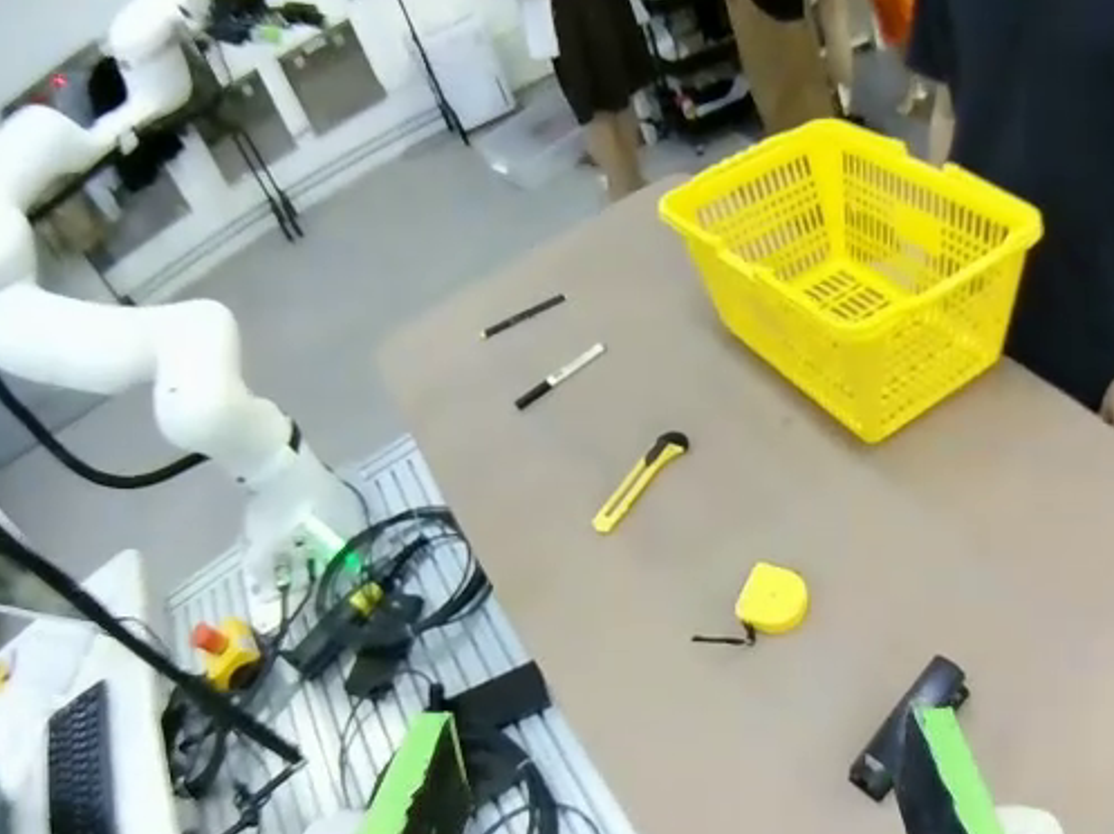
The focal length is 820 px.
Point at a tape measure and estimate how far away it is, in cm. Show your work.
Pixel: (774, 597)
Endpoints: (734, 645), (795, 573)
Size in the image = sqrt((795 - 734)^2 + (645 - 573)^2) = 94 px
Real size ≈ 8.4 cm
Distance from the camera = focal length * real size / size in the image = 820 * 8.4 / 94 = 73.3 cm
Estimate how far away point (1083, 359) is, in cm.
93.1
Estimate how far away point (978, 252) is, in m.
0.792
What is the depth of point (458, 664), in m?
0.953
